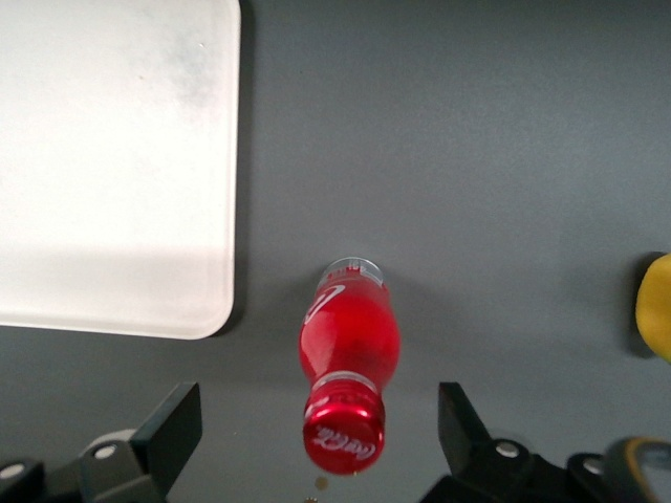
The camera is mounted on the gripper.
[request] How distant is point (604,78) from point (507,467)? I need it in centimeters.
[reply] Roughly 29.7 centimeters.
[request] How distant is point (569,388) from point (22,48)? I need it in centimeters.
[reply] Roughly 48.3 centimeters.
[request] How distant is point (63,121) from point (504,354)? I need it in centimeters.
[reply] Roughly 37.7 centimeters.
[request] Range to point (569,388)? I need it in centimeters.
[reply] I'd say 31.9 centimeters.
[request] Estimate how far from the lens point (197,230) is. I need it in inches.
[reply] 12.0 inches, roughly.
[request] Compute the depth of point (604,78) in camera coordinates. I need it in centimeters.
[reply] I'd say 28.1 centimeters.
